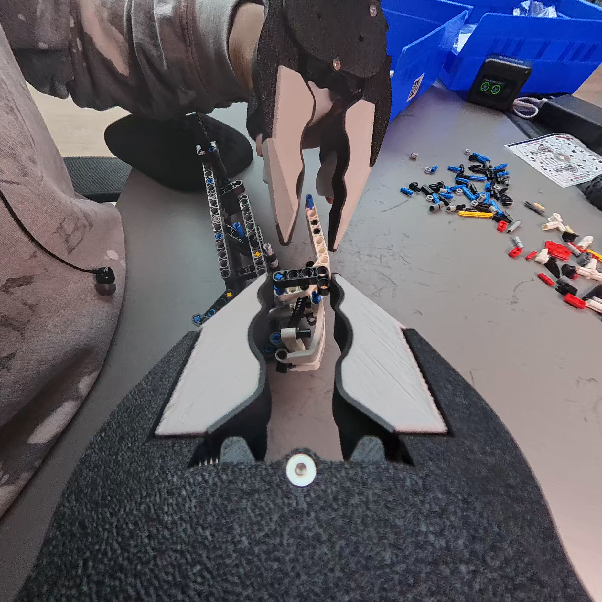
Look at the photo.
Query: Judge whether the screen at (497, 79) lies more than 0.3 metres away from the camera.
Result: Yes.
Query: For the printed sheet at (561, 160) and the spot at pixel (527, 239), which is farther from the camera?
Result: The printed sheet at (561, 160).
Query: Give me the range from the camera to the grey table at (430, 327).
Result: Approx. 0.224 metres.
